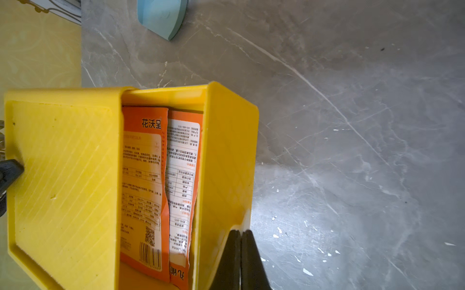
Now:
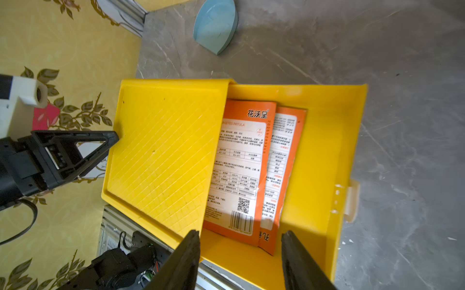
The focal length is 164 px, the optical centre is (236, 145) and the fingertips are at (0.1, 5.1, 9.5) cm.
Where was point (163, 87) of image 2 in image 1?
[52, 102]
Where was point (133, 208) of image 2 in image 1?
[42, 272]
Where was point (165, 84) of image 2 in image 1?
[54, 97]
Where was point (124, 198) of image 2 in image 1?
[34, 257]
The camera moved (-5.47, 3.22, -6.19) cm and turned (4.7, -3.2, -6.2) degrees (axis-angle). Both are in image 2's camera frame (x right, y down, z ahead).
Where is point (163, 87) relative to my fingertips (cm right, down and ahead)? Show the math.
In image 1: (52, 102)
Lens distortion: small
Corrected for the turn = (52, 102) rotated by (-4.7, 3.2, 6.2) degrees = (80, 101)
Parallax in x = 80 - 163 = -83 px
Pixels from centre = 80 - 236 = -156 px
Depth = (focal length * move right - pixels from centre * move ahead) / parallax = (164 * (-5.47) - (-156) * (-6.19)) / (-83) = (-897.08 - 965.64) / (-83) = -1862.72 / (-83) = 22.4 cm
Right of the camera ~ -10.0 cm
Down from the camera ~ -7.5 cm
From the fingertips = (right, down, depth) - fingertips = (-10.0, -7.5, 22.4) - (0.1, 5.1, 9.5) = (-10.1, -12.6, 12.9) cm
Would closing now pinch that exact spot? no
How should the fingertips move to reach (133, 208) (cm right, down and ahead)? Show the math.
In image 1: (42, 272)
Lens distortion: small
Corrected for the turn = (42, 272) rotated by (-4.7, 3.2, 6.2) degrees = (39, 264)
Parallax in x = 39 - 133 = -94 px
Pixels from centre = 39 - 236 = -197 px
Depth = (focal length * move right - pixels from centre * move ahead) / parallax = (164 * (-5.47) - (-197) * (-6.19)) / (-94) = (-897.08 - 1219.43) / (-94) = -2116.51 / (-94) = 22.5 cm
Right of the camera ~ -14.3 cm
Down from the camera ~ 8.2 cm
From the fingertips = (right, down, depth) - fingertips = (-14.3, 8.2, 22.5) - (0.1, 5.1, 9.5) = (-14.4, 3.1, 13.0) cm
Would closing now pinch that exact spot? no
